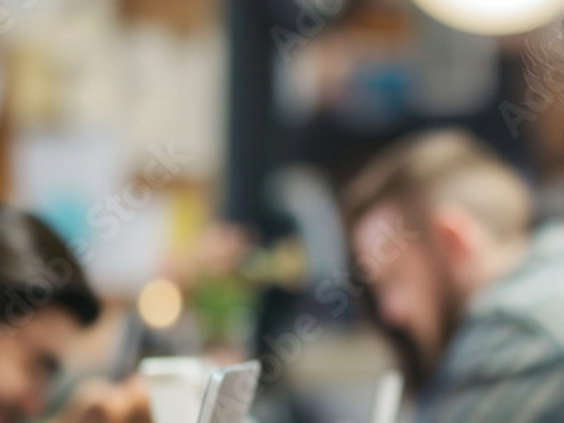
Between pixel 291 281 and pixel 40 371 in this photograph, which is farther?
pixel 291 281

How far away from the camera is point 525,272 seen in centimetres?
352

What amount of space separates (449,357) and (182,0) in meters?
2.71

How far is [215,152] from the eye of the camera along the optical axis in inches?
245

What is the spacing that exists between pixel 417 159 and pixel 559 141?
3747 mm

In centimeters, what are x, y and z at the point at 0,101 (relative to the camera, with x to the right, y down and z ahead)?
(-100, -40, 578)

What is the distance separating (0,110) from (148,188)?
0.60m

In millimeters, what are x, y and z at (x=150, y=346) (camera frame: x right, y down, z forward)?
(-354, 368, 4311)

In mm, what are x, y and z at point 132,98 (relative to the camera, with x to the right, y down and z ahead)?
(-553, -425, 5948)

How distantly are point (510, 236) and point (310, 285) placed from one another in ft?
8.11

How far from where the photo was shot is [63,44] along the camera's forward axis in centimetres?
585

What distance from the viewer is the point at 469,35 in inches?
358

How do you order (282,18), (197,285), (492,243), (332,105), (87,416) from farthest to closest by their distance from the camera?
(332,105) → (282,18) → (197,285) → (492,243) → (87,416)

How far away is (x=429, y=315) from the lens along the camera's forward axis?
395cm

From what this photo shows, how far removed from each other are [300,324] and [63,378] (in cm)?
258

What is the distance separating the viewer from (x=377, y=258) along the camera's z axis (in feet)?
12.8

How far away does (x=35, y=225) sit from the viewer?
8.80ft

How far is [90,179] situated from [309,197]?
1293 mm

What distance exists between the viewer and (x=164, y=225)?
19.5 ft

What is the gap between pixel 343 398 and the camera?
5861 millimetres

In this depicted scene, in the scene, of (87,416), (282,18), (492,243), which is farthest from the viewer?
(282,18)

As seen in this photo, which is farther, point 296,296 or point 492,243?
point 296,296
